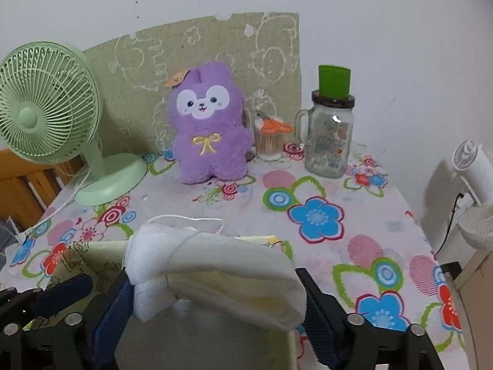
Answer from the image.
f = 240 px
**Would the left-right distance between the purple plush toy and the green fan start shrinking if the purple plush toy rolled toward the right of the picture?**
no

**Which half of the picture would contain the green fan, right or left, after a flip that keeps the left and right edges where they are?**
left

